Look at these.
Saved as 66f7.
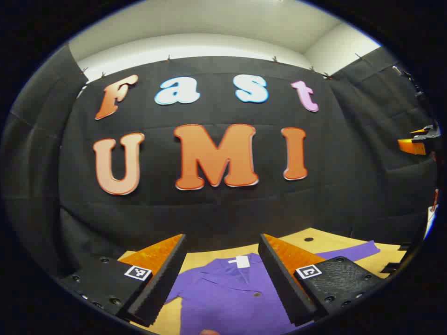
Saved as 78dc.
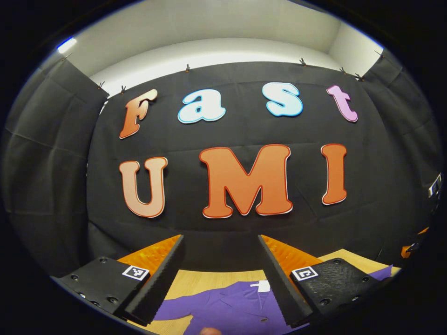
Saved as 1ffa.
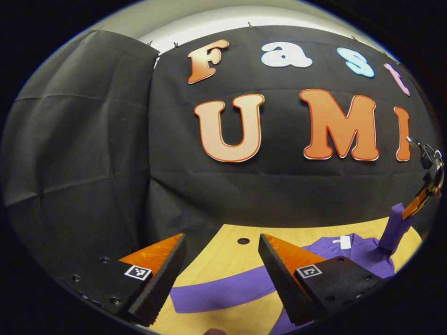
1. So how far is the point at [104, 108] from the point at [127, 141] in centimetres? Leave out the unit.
26.3
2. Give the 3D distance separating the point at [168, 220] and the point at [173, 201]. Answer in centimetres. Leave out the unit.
15.1
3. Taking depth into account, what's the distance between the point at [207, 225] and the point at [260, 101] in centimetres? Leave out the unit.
82.8
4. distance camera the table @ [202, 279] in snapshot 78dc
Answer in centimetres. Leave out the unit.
55.8
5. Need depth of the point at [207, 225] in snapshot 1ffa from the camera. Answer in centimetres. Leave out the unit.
84.8
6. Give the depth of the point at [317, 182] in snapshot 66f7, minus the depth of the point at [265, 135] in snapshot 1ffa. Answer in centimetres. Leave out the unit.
15.8
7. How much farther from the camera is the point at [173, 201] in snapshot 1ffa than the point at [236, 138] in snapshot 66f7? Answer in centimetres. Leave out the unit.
18.7
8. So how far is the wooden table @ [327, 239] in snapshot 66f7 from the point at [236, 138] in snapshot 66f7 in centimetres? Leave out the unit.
80.7
